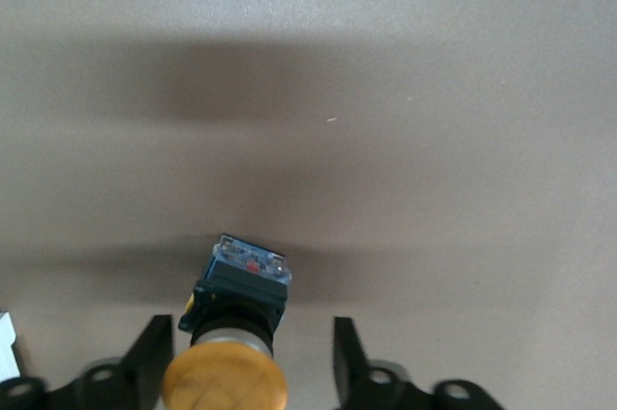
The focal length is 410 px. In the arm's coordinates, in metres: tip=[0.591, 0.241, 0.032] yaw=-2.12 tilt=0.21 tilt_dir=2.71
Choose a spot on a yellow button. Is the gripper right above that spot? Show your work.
Yellow button: at (225, 393)
Spot straight below the gripper: (255, 337)
Gap right in the image: about -0.007 m
Gap up in the image: about 0.014 m, ignoring height (the point only appears below the landing spot because of the viewpoint)
Image right, in the arm's axes = (cos(yaw), sin(yaw)) = (cos(-2.12), sin(-2.12)) = (-0.522, -0.853)
Image up, in the arm's axes = (-sin(yaw), cos(yaw)) = (0.853, -0.522)
Move = gap right * image right + gap up * image up = -0.007 * (-0.522, -0.853) + 0.014 * (0.853, -0.522) = (0.016, -0.001) m
Goal = tip + move = (0.591, 0.241) + (0.016, -0.001) = (0.607, 0.240) m
Distance to move = sqrt(0.016^2 + (-0.001)^2) = 0.016 m
Lined up (within 0.02 m)? 0.016 < 0.02, so yes
